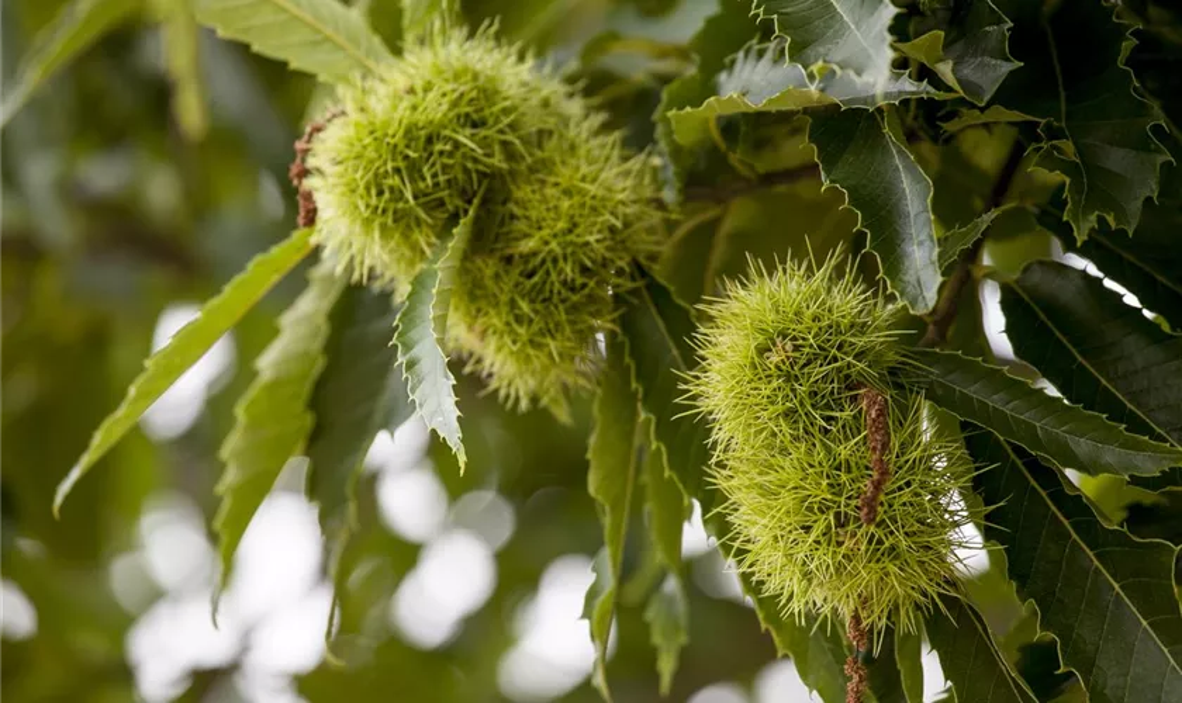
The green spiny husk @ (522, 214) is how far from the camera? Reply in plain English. It's 42 cm away.
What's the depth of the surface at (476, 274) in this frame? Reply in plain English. That's 42 cm.
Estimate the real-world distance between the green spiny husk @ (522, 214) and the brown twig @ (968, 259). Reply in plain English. Roughly 11 cm.
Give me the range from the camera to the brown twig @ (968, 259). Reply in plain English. 40 cm or so.
